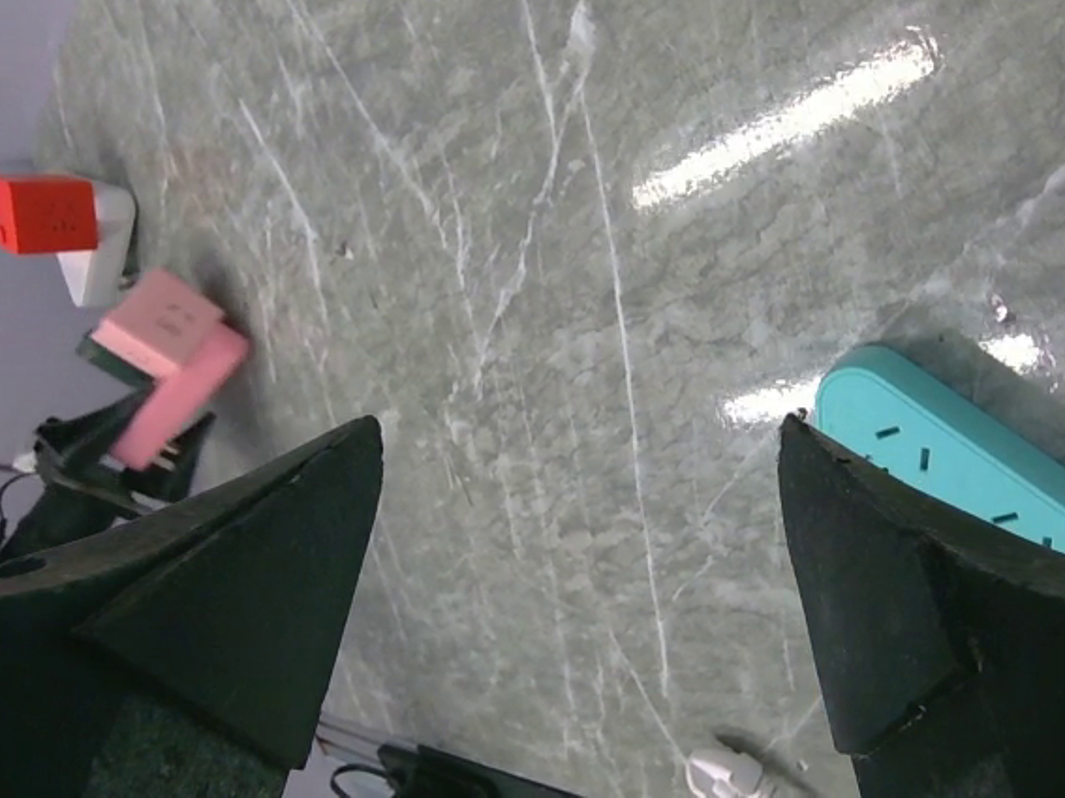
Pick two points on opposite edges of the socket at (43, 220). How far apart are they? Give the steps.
True size ≈ 6.3 cm
Opposite edges: (43, 177), (43, 252)
Size in the image = 252 − 177 = 75 px
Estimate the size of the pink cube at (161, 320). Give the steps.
True size ≈ 7.2 cm
Opposite edges: (131, 362), (188, 286)
Size in the image = √((188 − 131)² + (362 − 286)²) = 95 px
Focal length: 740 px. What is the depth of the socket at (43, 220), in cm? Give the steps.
Distance = focal length × true size / size in the image = 740 × 6.3 / 75 = 62.2 cm
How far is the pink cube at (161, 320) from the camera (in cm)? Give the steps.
Distance = focal length × true size / size in the image = 740 × 7.2 / 95 = 56.1 cm
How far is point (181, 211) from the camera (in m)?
0.591
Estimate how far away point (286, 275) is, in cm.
52.1
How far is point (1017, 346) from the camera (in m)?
0.234
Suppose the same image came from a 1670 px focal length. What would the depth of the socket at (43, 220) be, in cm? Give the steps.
Distance = focal length × true size / size in the image = 1670 × 6.3 / 75 = 140.3 cm
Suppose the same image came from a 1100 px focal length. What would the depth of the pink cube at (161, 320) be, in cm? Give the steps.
Distance = focal length × true size / size in the image = 1100 × 7.2 / 95 = 83.4 cm
